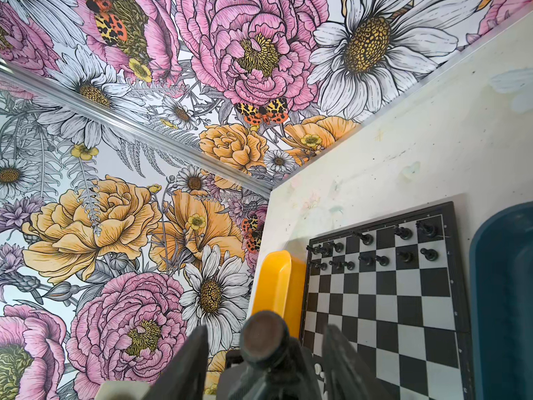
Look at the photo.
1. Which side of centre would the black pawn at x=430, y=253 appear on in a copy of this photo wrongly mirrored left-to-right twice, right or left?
right
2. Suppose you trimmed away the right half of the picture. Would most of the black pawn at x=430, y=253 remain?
no
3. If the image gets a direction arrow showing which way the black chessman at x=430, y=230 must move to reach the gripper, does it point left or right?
left
